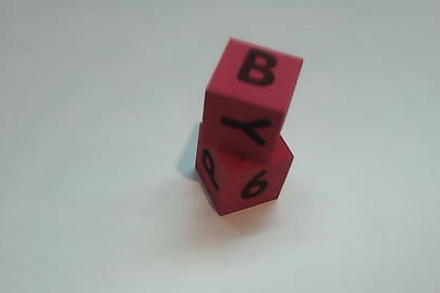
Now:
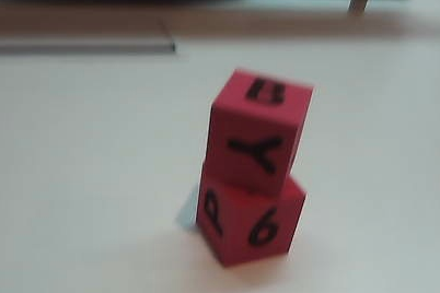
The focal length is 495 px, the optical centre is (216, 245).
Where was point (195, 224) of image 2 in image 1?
[194, 171]
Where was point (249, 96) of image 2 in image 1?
[241, 75]
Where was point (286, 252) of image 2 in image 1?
[276, 198]
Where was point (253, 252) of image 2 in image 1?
[245, 202]
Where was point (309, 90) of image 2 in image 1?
[299, 60]
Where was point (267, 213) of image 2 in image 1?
[258, 175]
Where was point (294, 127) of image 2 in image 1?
[281, 112]
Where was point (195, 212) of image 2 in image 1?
[194, 161]
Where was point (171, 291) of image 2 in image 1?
[175, 241]
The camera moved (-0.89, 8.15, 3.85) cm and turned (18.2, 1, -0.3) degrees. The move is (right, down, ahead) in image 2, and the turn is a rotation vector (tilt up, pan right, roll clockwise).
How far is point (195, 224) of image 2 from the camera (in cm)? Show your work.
Match in image 1: (194, 171)
Lens distortion: small
Without the rotation = (194, 171) rotated by (-18.2, -1, 0.3) degrees = (185, 329)
Disparity in y = 329 − 224 = 105 px
Pixels from centre = 329 − 245 = 84 px
Depth = (focal length × move down − pixels from centre × move ahead) / disparity = (495 × 8.15 − 84 × 3.85) / 105 = (4034.25 − 323.4) / 105 = 3710.85 / 105 = 35.3 cm
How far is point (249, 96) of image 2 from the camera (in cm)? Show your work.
Match in image 1: (241, 75)
Lens distortion: small
Without the rotation = (241, 75) rotated by (-18.2, -1, 0.3) degrees = (232, 239)
Disparity in y = 239 − 96 = 143 px
Pixels from centre = 239 − 245 = -6 px
Depth = (focal length × move down − pixels from centre × move ahead) / disparity = (495 × 8.15 − (-6) × 3.85) / 143 = (4034.25 − (-23.1)) / 143 = 4057.35 / 143 = 28.4 cm
